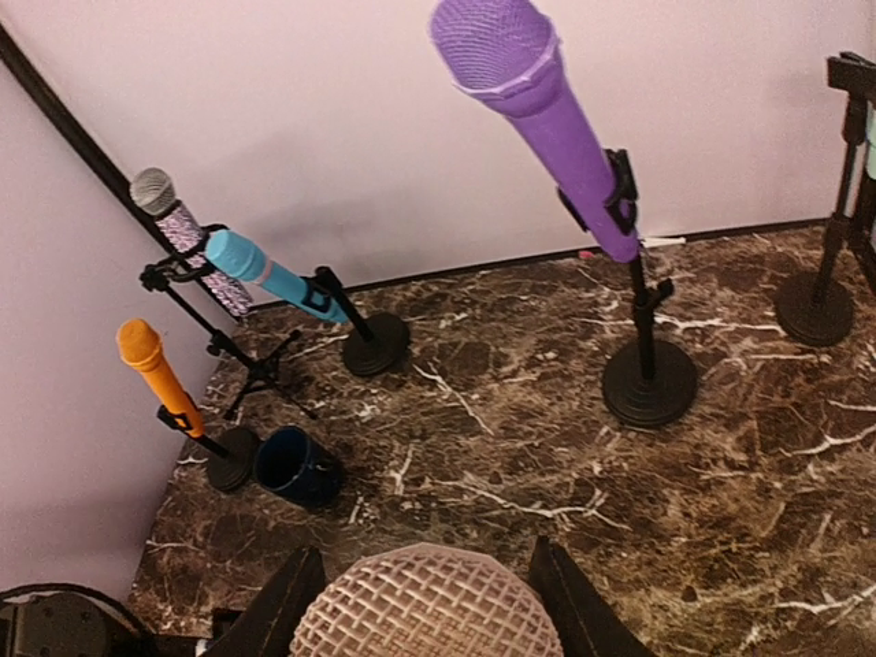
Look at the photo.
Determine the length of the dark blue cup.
Around 0.113 m.
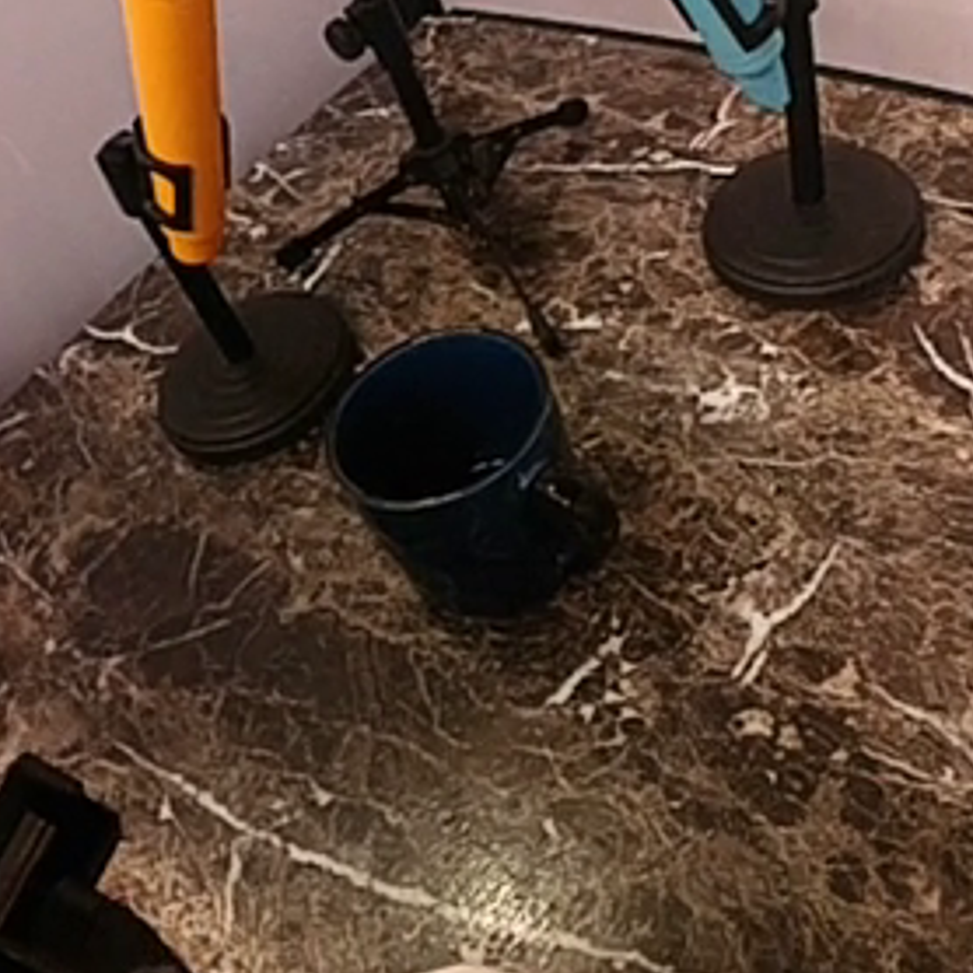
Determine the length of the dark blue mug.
Around 0.116 m.
